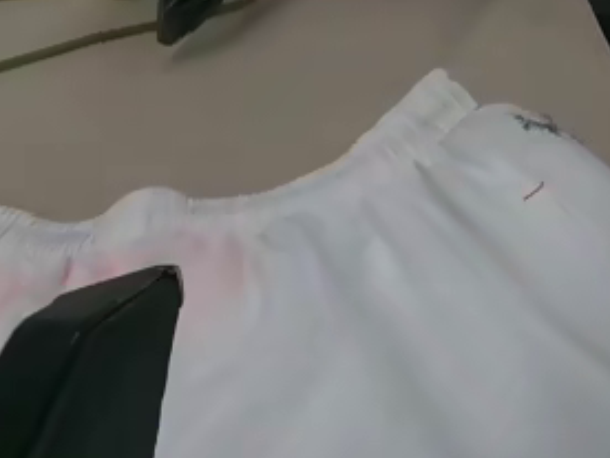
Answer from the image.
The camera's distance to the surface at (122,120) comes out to 38.4 cm.
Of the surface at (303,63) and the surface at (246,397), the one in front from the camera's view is the surface at (246,397).
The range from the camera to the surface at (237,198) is 31.8 cm.
